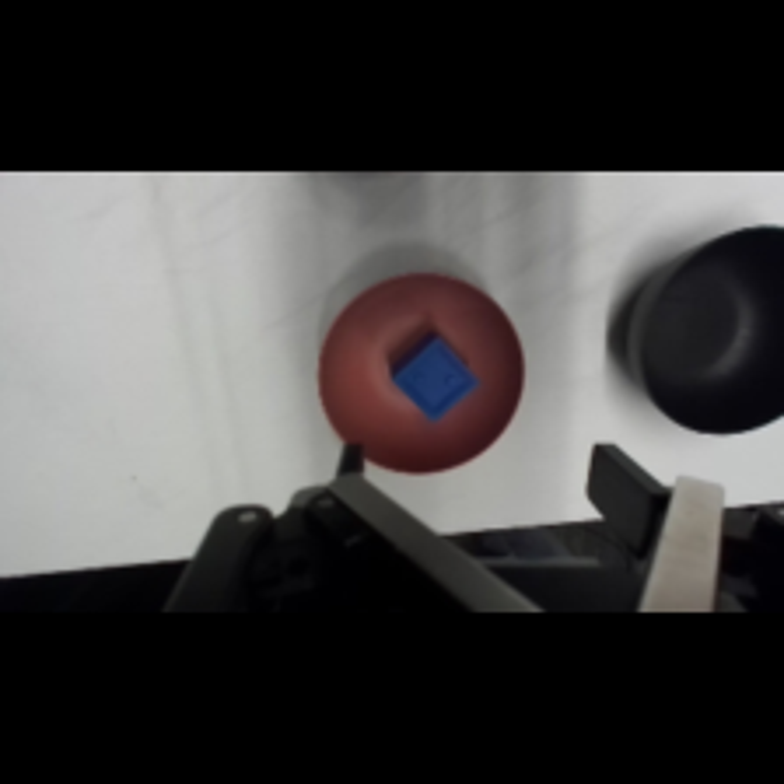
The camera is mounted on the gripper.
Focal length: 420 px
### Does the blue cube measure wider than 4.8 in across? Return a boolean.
False

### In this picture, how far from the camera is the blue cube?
Roughly 14.9 in.

